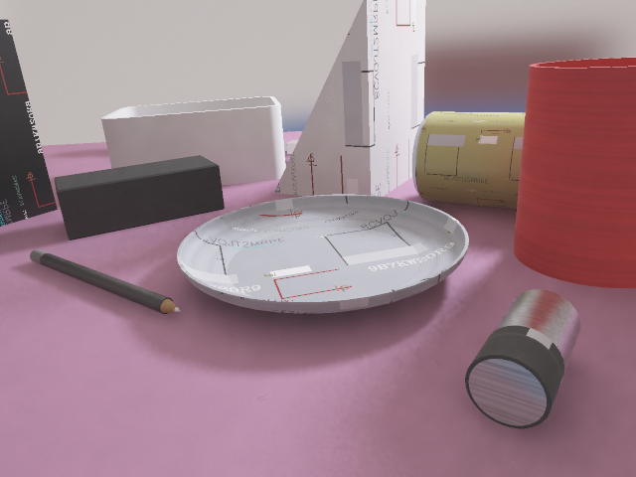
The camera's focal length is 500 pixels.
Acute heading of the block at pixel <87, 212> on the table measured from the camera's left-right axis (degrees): 28 deg
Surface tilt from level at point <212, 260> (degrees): 20 deg
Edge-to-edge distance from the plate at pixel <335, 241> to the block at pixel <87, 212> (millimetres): 60 mm
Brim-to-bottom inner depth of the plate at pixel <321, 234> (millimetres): 15 mm
